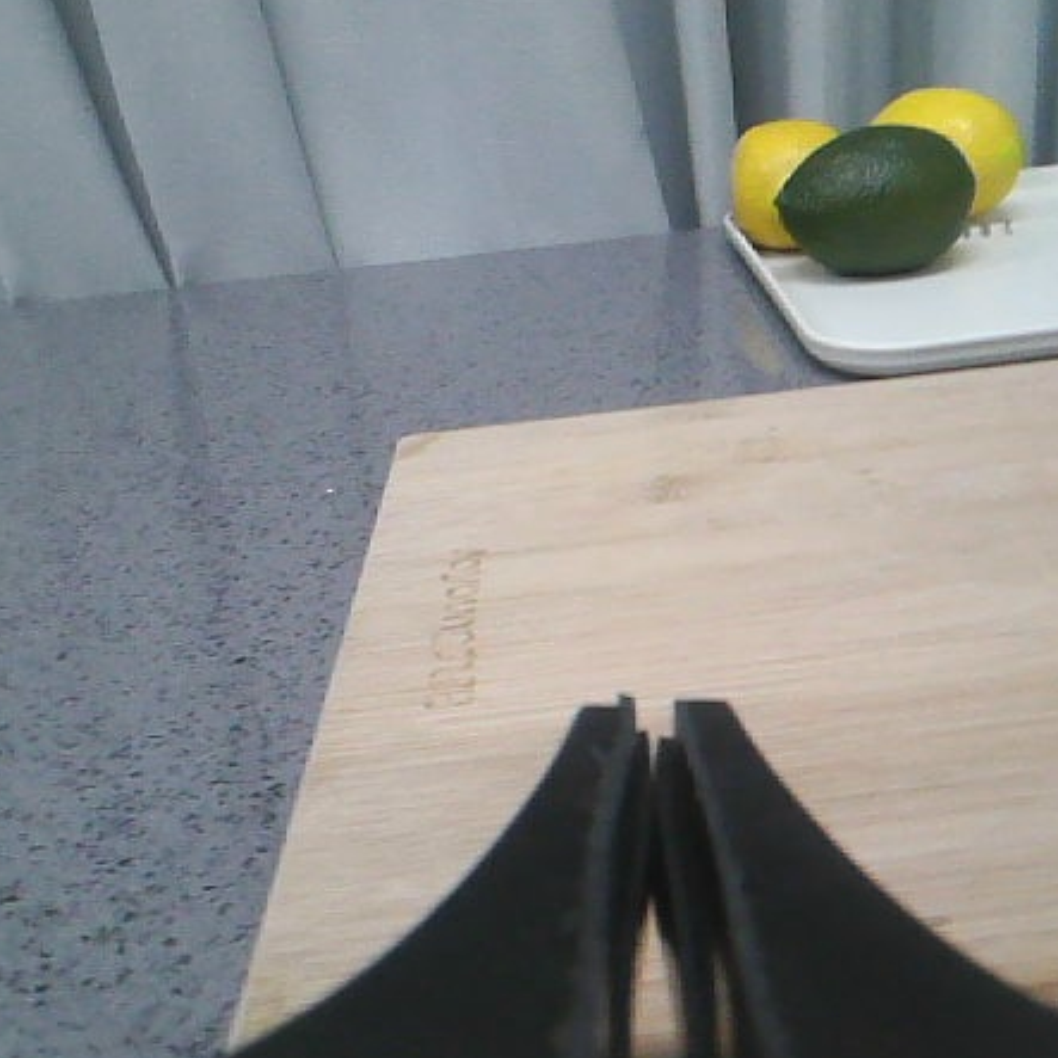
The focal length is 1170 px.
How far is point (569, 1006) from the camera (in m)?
0.07
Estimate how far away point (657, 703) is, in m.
0.23
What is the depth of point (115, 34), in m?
0.58
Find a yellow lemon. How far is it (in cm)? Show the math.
Location: (970, 118)
Edges: (913, 91), (1014, 185)
Size in pixels = √((1014 - 913)² + (185 - 91)²) = 138 px
Actual size ≈ 7.0 cm
Depth = focal length · actual size / size in pixels = 1170 · 7.0 / 138 = 59.3 cm
